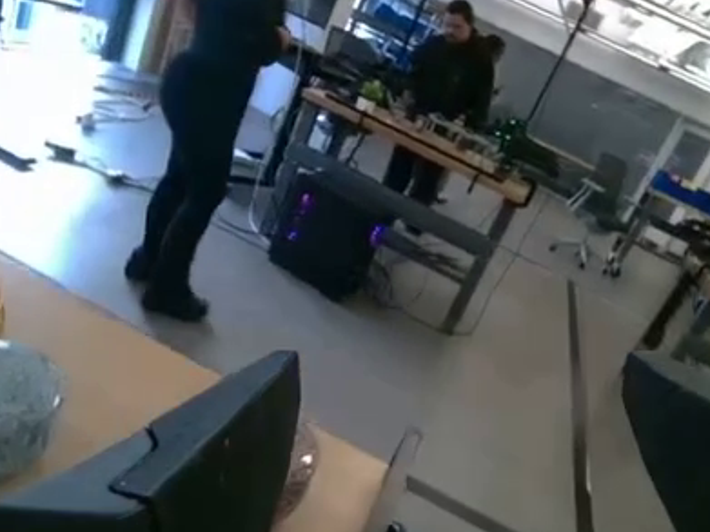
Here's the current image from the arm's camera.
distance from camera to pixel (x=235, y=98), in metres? 2.028 metres, roughly.
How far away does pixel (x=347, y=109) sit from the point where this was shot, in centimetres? I'd estimate 308.3 centimetres.
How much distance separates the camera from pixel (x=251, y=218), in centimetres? I'd say 362.8 centimetres.
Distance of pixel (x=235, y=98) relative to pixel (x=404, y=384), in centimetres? Estimated: 134.1 centimetres.
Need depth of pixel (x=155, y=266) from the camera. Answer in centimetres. The depth is 235.0 centimetres.
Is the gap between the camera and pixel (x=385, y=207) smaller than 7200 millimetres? Yes
